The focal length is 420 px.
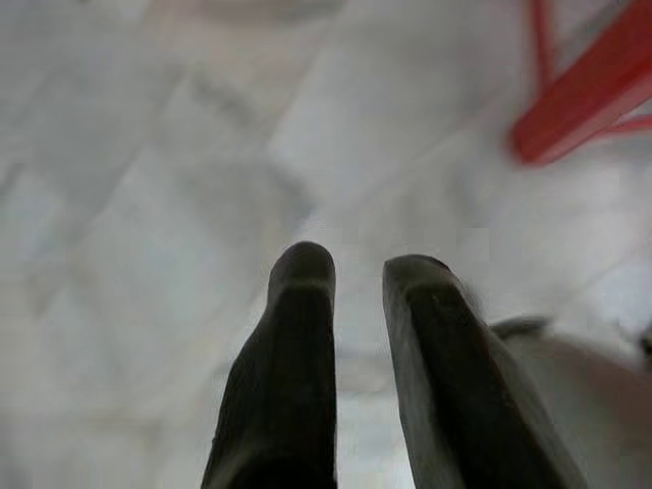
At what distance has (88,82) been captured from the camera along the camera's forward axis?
2.704 ft

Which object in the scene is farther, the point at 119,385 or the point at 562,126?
the point at 119,385

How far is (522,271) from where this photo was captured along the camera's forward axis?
60.3 cm

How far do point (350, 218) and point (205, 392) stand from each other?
1.337ft

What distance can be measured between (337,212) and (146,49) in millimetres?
525

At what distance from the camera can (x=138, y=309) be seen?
0.780m

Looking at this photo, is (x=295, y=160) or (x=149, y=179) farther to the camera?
(x=149, y=179)

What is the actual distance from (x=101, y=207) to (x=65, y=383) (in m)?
0.352

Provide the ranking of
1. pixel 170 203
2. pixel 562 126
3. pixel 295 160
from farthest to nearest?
pixel 170 203 > pixel 295 160 > pixel 562 126

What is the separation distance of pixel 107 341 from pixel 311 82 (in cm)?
61.3

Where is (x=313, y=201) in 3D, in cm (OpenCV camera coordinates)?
(-2.4, -6.8, 65.3)

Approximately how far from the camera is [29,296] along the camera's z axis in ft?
2.700

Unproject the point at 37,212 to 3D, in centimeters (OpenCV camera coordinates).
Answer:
(-58.4, -6.5, 82.8)

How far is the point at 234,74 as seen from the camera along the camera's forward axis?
74.6 centimetres

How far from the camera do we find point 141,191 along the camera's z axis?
78.7 cm

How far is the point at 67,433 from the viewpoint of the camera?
0.807 metres

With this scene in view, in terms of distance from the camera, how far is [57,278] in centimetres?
81.6

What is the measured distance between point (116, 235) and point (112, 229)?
15mm

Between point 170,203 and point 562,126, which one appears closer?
point 562,126

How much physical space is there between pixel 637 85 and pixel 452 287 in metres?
0.416

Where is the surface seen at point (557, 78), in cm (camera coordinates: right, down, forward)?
(25.9, -18.7, 46.3)

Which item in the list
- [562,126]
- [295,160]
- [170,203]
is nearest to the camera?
[562,126]

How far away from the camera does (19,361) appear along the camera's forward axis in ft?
2.700
